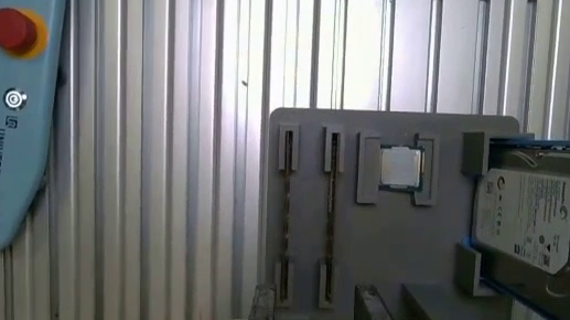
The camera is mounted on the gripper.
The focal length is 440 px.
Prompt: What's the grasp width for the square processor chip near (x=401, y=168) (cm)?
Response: 3.2 centimeters

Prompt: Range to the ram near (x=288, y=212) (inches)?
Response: 14.2 inches

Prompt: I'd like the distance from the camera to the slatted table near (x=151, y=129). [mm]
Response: 366 millimeters

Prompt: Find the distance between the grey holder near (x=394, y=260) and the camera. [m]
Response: 0.367 meters

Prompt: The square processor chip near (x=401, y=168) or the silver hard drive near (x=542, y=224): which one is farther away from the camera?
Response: the square processor chip

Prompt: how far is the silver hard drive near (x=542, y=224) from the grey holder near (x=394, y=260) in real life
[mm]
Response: 127 millimeters

